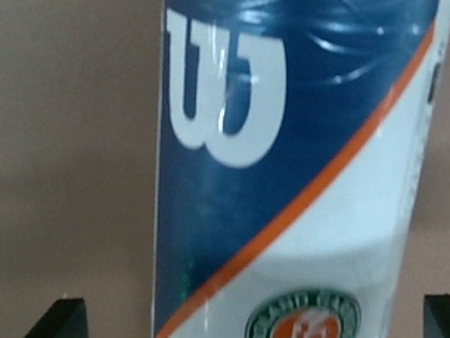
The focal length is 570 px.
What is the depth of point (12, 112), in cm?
19.6
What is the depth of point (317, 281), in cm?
13.5
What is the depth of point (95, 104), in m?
0.196
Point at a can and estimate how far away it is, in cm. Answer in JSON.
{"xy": [298, 185], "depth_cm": 12.5}
